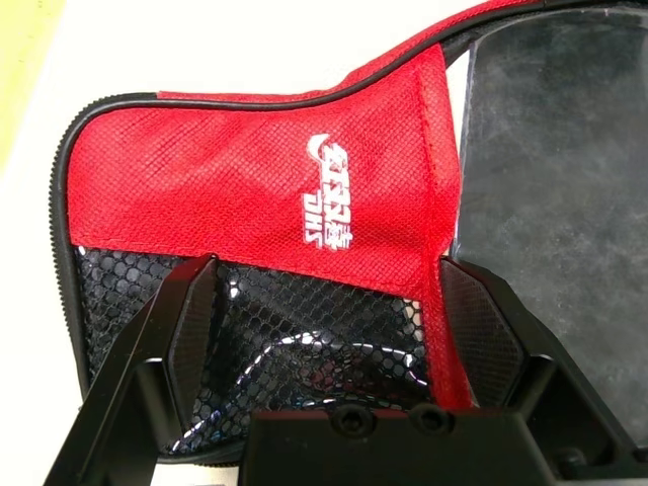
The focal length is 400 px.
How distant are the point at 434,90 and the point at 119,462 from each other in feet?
0.512

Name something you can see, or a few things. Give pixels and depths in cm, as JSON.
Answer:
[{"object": "ping-pong paddle", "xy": [552, 142], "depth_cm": 15.7}]

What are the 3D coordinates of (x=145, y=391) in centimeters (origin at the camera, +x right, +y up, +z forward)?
(-3.6, -3.1, 8.2)

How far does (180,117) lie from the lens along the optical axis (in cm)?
15.0

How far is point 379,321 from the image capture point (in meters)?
0.147

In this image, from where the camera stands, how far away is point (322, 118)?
153 mm

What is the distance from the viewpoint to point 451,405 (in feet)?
0.461

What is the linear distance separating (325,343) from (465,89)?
116 mm

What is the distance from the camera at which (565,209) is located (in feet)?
0.509

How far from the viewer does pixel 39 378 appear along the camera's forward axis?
14.9 cm

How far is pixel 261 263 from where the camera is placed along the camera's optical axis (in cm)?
14.8

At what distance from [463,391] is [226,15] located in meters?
0.169

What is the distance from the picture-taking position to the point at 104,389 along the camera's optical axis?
73mm

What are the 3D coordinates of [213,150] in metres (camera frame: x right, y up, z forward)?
(-0.039, 0.034, 0.148)

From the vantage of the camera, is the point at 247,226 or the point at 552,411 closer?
the point at 552,411
